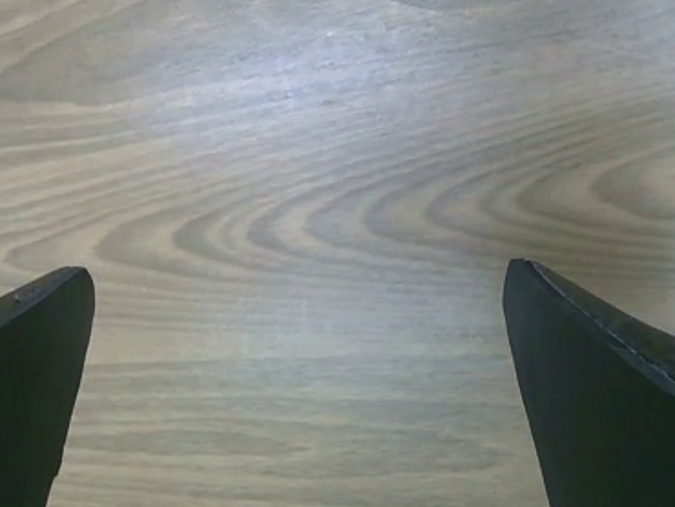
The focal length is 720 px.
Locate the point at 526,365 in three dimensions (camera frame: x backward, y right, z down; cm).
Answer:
(-14.0, 3.6, 2.1)

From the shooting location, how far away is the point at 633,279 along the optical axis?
19.7cm

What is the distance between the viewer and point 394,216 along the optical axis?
218 millimetres

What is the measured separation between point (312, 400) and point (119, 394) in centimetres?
7.9

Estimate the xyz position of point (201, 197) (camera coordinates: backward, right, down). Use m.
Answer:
(-0.242, -0.046, -0.019)

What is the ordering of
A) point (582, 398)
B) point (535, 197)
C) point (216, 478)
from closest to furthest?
point (582, 398) < point (535, 197) < point (216, 478)

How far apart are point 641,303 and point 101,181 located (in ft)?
0.594

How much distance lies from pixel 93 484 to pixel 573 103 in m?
0.225

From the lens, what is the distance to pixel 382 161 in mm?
216

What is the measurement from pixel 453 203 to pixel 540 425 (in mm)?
92

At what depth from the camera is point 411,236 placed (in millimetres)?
218

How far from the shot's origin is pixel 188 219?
24.6 centimetres

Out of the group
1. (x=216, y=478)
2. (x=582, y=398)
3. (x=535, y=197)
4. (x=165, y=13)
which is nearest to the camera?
(x=582, y=398)

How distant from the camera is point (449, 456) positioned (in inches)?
9.00

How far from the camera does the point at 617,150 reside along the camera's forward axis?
19.1 centimetres

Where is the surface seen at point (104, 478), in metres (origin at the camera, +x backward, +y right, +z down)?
(-0.283, -0.090, 0.086)

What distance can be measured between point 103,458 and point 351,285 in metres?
0.128

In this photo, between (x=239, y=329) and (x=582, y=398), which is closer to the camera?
(x=582, y=398)

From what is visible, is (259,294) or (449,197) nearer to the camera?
(449,197)

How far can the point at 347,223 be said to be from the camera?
22.4 cm

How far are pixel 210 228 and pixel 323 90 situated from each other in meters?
0.062

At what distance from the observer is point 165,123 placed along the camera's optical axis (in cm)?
24.1

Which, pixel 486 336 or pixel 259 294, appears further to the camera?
pixel 259 294
